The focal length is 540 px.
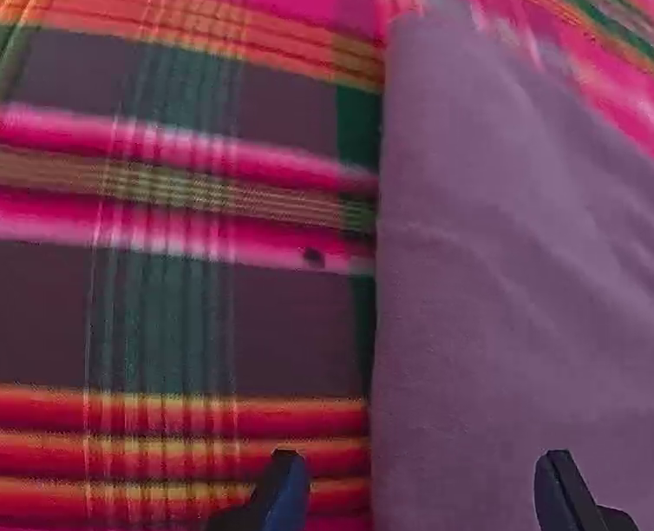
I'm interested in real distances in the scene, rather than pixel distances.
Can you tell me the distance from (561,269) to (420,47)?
3.54 inches

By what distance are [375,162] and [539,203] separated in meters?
0.055

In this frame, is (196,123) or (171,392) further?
(196,123)

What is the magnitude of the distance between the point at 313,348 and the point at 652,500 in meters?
0.128

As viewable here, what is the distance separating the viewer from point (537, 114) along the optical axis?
183 millimetres

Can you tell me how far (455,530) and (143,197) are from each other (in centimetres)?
11.5

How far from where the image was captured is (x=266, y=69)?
171 millimetres

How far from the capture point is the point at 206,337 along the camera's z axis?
0.127m

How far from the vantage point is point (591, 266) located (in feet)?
0.538

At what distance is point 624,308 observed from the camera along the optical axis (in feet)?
0.540

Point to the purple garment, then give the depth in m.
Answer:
(518, 335), 0.142 m

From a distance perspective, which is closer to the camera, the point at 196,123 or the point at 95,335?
the point at 95,335

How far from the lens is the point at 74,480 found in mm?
100

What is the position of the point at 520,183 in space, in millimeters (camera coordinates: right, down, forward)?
(61, -27, 162)

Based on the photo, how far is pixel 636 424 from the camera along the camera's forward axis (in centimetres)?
15.2

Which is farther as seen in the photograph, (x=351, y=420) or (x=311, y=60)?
(x=311, y=60)

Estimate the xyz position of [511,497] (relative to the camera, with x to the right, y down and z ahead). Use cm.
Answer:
(4.6, 5.9, 12.2)

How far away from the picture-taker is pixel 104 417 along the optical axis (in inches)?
4.30
